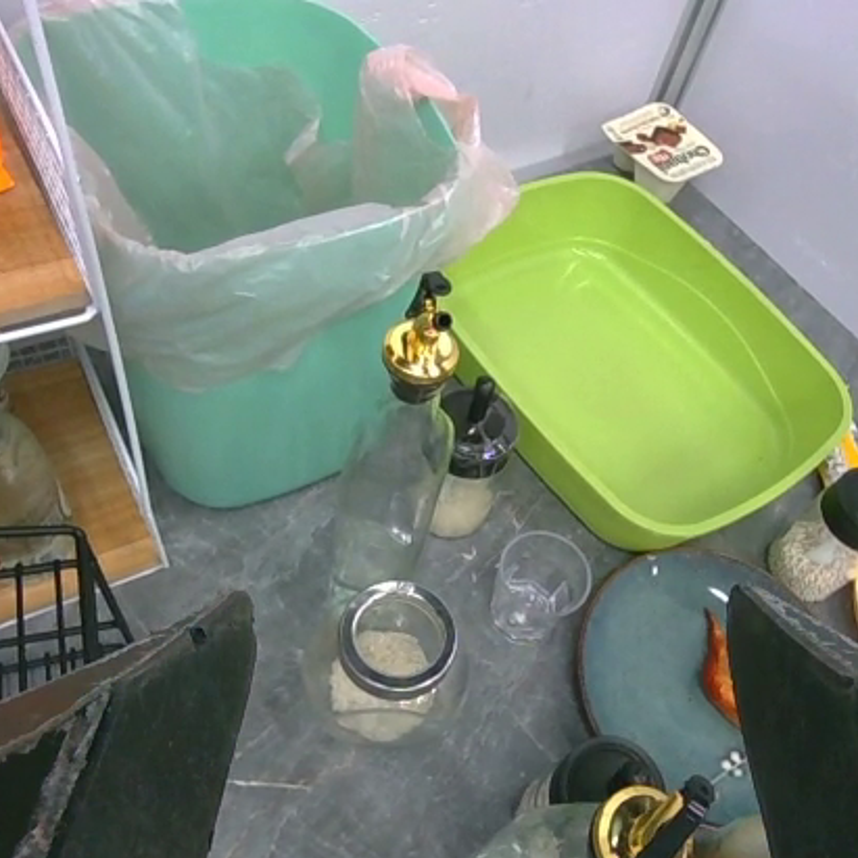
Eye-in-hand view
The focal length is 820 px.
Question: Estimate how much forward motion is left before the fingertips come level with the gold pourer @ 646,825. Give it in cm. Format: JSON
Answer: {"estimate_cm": 1.3}

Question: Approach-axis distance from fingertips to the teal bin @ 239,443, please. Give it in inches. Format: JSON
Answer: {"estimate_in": 11.2}

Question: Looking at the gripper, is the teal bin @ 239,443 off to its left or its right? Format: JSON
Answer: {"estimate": "left"}

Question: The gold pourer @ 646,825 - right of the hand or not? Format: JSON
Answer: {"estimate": true}

